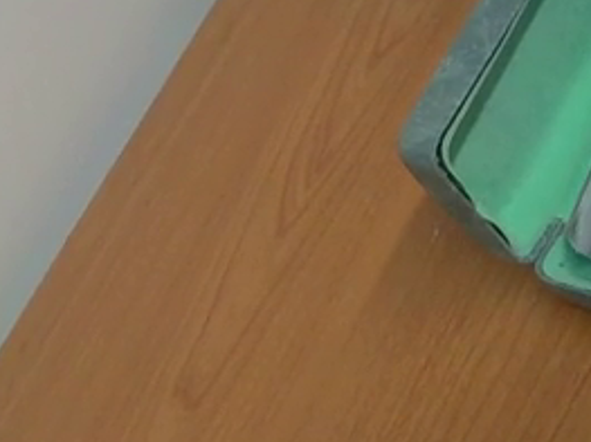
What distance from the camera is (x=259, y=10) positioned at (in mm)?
557

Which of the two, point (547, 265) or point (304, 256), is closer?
point (547, 265)

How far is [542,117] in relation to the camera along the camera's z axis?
281mm

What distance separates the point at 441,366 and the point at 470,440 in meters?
0.032

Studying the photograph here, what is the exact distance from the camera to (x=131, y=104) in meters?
0.614

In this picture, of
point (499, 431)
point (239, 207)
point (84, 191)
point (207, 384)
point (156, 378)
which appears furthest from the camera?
point (84, 191)

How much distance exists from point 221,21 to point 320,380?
1.027ft

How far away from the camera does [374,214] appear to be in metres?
0.382

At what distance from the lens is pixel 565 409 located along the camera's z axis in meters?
0.276

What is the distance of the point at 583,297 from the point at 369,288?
0.097 metres

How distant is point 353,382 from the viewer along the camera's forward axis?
33.5 cm

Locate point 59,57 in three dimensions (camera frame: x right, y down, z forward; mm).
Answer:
(-156, -108, 573)

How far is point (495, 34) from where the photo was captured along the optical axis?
260 millimetres

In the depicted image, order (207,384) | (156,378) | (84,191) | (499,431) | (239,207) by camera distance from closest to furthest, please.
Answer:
1. (499,431)
2. (207,384)
3. (156,378)
4. (239,207)
5. (84,191)

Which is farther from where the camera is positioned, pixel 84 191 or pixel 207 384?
pixel 84 191

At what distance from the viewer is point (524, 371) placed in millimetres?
292

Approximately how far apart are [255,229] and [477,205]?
17.2 cm

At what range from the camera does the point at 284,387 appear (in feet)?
1.177

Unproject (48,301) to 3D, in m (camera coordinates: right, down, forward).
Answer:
(-0.155, 0.051, 0.536)

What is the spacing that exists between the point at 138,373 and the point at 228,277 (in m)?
0.067

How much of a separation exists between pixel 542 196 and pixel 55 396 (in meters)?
0.293

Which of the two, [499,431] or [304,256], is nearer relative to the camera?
[499,431]

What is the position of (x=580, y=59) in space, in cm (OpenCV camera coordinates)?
(8.7, -4.9, 28.6)
